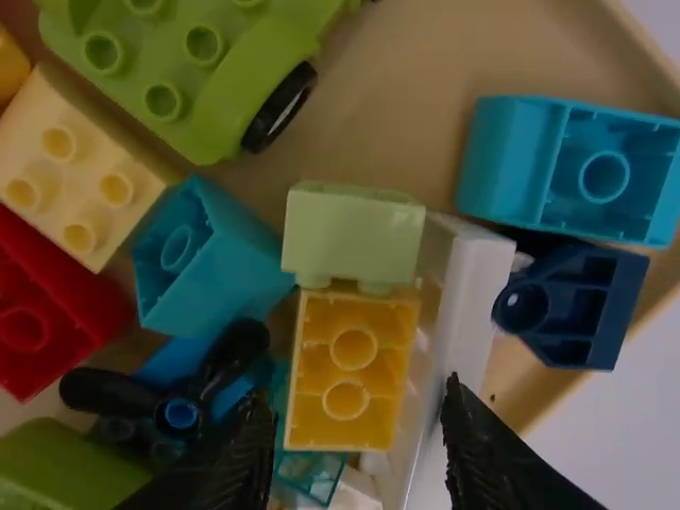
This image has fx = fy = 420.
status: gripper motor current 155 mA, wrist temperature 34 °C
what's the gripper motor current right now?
155 mA
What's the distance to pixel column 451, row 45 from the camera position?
119 millimeters.
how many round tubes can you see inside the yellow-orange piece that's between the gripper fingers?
two tubes
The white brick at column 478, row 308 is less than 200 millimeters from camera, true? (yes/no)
Yes.
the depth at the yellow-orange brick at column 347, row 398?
108 millimeters.
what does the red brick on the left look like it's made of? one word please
plastic
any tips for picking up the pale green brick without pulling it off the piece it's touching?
grip the yellow-orange piece and the pale green one together and lift them gently as one.
